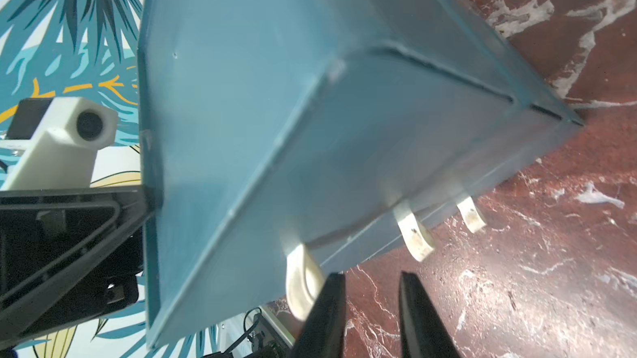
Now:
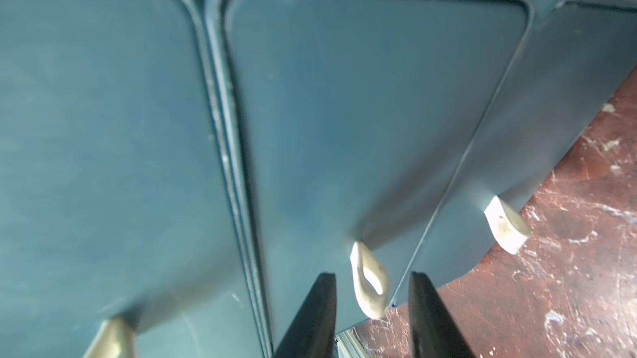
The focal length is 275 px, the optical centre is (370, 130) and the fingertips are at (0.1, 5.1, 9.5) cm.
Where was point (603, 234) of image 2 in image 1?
[513, 228]
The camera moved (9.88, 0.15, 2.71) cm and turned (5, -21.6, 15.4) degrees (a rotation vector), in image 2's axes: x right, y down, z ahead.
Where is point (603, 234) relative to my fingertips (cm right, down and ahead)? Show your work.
Same point in image 1: (513, 228)
Lens distortion: small
Without the rotation = (513, 228) rotated by (-5, 21.6, -15.4) degrees = (736, 222)
Disparity in x = 736 - 603 = 133 px
Pixels from centre = 736 - 370 = 366 px
Depth = (focal length · move right - pixels from centre · move ahead) / disparity = (275 · 9.88 - 366 · 2.71) / 133 = (2717 - 991.86) / 133 = 1725.14 / 133 = 13.0 cm
Right of the camera ≈ 11.1 cm
Down from the camera ≈ 4.6 cm
Offset = (right, down, depth) - fingertips = (11.1, 4.6, 13.0) - (0.1, 5.1, 9.5) = (11.0, -0.5, 3.5) cm
Between the fingers? no
